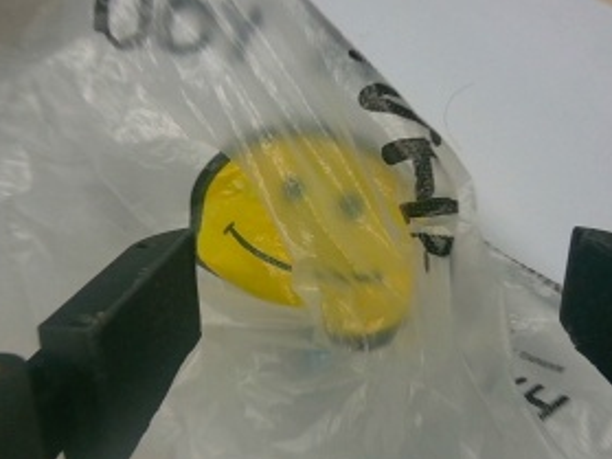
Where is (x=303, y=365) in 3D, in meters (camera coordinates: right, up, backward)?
(-0.001, -0.066, -0.232)

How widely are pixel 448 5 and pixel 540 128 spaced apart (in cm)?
12.9

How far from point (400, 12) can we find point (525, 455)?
30.2cm

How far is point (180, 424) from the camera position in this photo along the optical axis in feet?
0.74

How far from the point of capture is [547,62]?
0.31m

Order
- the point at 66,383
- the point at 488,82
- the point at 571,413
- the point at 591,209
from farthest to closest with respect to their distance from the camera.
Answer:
1. the point at 488,82
2. the point at 591,209
3. the point at 571,413
4. the point at 66,383

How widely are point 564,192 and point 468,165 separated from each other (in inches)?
2.21

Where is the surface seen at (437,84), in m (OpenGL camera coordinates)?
(0.088, 0.096, -0.311)

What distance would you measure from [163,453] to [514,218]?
0.21 metres

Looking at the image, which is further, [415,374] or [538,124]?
[538,124]

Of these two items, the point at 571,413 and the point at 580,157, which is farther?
the point at 580,157

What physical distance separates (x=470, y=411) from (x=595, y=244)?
15.5 cm

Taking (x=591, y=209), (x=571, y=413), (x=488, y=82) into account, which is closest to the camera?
(x=571, y=413)

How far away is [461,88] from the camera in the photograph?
30.7cm

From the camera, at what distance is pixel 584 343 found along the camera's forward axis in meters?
0.09

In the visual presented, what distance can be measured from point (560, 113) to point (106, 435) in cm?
30.7

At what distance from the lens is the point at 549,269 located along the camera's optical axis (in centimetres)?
24.2

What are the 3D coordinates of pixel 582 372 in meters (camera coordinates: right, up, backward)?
(0.128, -0.066, -0.212)

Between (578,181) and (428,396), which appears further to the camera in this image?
(578,181)

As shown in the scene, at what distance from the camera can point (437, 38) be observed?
33.2 centimetres

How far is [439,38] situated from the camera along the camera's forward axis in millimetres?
332

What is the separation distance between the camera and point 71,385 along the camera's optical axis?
6.5 centimetres

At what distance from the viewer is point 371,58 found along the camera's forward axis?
32.8 centimetres
